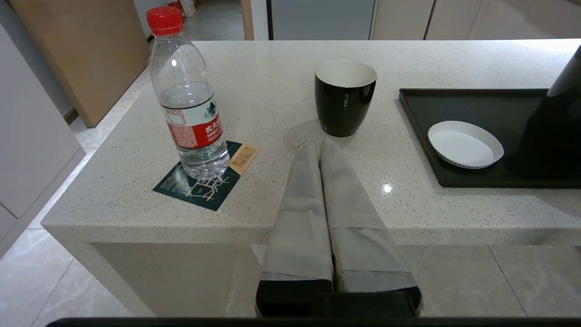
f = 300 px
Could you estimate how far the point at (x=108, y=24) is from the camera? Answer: 1.911 m
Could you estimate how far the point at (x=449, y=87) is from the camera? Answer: 0.588 m
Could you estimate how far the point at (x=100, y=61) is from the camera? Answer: 1.807 m
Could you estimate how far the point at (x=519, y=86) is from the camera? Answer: 0.586 m
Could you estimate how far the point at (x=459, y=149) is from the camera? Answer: 0.443 m
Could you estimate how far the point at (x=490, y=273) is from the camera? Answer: 1.156 m
